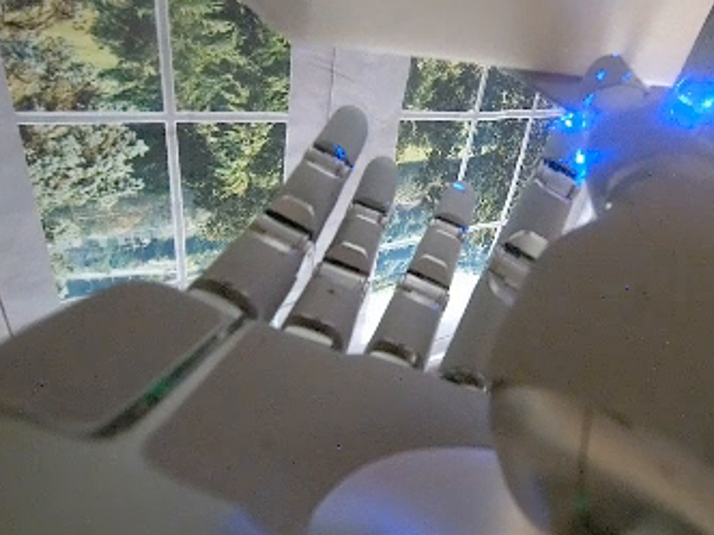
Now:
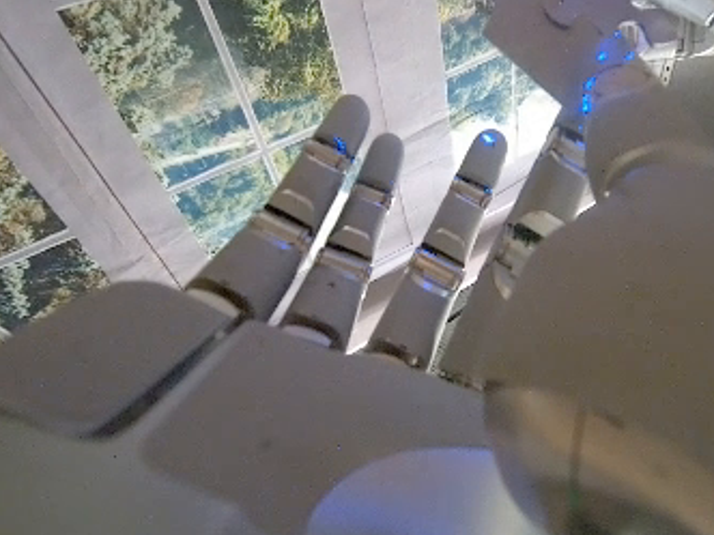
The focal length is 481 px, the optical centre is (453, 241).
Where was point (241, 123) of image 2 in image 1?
[169, 254]
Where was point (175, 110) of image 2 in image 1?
[103, 231]
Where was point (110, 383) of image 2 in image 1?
on the gripper
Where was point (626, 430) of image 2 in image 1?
on the gripper
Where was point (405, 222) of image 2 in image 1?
hidden
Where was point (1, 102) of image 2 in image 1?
out of view
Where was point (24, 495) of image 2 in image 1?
on the gripper
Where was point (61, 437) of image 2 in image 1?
on the gripper
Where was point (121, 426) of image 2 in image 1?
on the gripper
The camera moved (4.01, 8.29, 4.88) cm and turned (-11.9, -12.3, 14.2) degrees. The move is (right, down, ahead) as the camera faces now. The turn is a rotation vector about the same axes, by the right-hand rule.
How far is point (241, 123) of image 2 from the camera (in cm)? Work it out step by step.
Match in image 1: (169, 254)
Lens distortion: small, but non-square pixels can throw off triangulation
Estimated depth ≈ 54.5 cm
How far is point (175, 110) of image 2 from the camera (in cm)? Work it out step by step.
Match in image 1: (103, 231)
Lens distortion: small, but non-square pixels can throw off triangulation
Estimated depth ≈ 50.0 cm
